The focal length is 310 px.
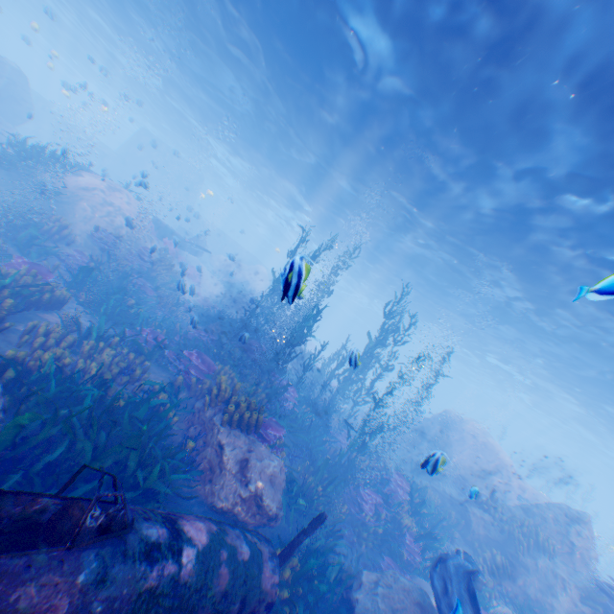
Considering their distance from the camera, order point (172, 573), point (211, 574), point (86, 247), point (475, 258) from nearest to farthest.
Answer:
point (172, 573), point (211, 574), point (86, 247), point (475, 258)

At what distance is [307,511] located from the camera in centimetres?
883

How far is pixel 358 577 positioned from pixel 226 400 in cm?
508

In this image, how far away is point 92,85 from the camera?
1891 inches

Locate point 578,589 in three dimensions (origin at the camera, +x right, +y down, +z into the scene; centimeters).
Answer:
(904, 943, 1024)

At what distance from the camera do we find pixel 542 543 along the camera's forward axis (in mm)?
11383

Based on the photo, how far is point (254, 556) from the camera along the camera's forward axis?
448cm

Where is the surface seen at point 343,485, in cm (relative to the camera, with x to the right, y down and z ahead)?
(134, 650, 1116)

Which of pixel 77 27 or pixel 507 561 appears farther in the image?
pixel 77 27

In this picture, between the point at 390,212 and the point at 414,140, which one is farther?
the point at 390,212

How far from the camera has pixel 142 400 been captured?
6.59 m

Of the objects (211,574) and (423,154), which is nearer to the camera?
(211,574)

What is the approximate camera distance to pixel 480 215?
14039 mm

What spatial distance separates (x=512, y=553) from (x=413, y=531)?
448 cm

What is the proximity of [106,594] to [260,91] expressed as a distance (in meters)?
20.6

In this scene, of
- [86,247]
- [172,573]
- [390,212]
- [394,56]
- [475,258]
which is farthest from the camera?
[390,212]

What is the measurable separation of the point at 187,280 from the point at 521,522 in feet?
79.3

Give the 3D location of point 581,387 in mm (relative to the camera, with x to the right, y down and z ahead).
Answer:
(21180, 6173, 23656)

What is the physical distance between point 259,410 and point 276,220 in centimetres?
4010

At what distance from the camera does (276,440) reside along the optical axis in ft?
28.6

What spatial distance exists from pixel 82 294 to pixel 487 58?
46.1 feet

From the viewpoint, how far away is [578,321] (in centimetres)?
1623

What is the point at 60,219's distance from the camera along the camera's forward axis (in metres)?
12.4
